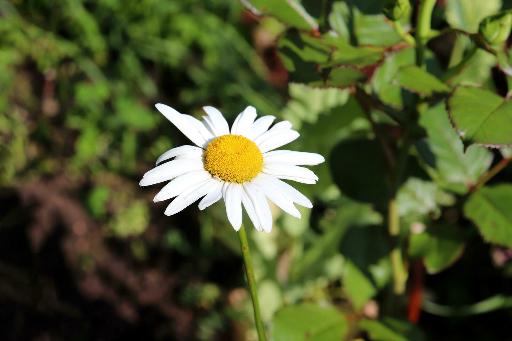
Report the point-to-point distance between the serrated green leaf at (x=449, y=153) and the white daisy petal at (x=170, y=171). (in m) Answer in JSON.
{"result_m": 0.11}
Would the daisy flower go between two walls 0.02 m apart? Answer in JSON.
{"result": false}
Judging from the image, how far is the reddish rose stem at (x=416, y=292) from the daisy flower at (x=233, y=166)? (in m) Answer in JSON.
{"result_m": 0.13}
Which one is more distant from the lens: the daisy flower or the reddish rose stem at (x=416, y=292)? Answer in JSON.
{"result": "reddish rose stem"}
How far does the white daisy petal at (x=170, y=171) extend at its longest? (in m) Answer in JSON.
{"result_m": 0.02}
